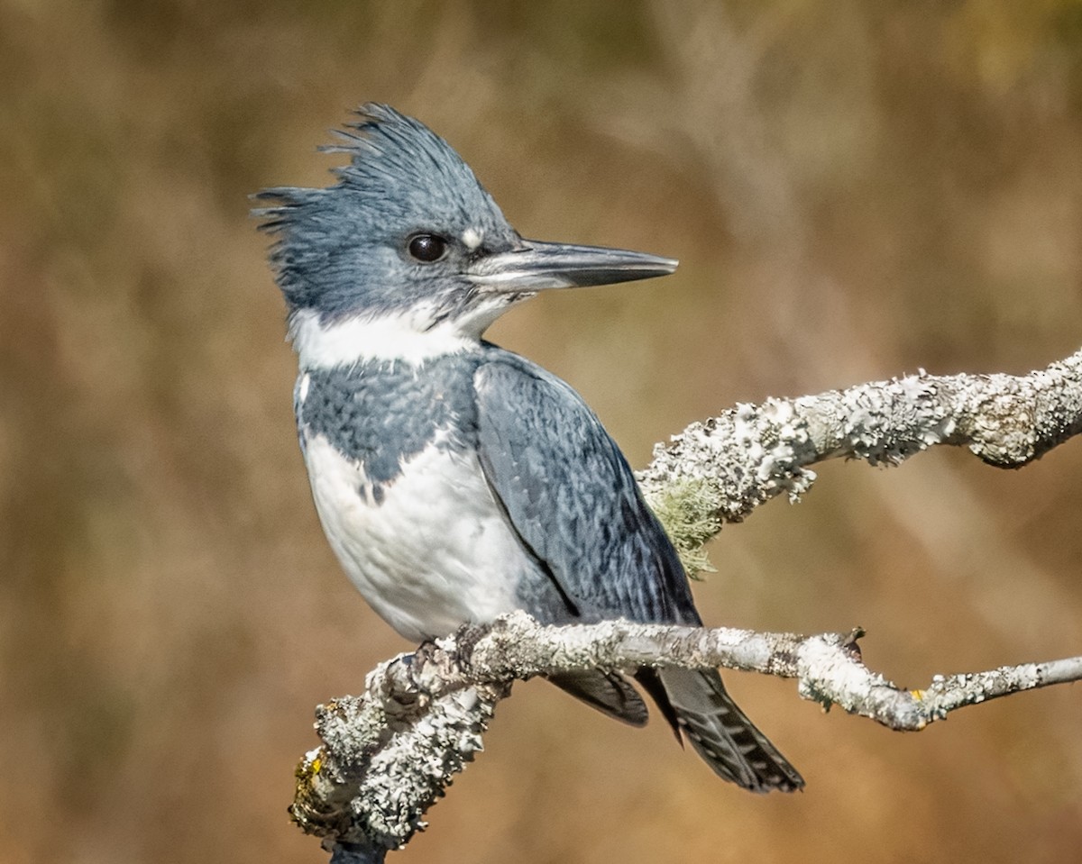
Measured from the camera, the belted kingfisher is 61cm away.
